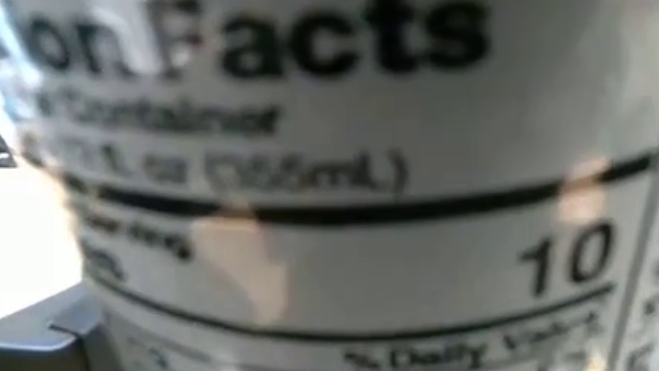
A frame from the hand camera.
In camera coordinates, the surface at (595,215) has a depth of five centimetres.
The depth of the surface at (480,47) is four centimetres.
As the crow flies, the surface at (595,215) to the surface at (480,47) is two centimetres.
The photo places the surface at (484,84) at a depth of four centimetres.
The distance between the lens and the surface at (382,221) is four centimetres.
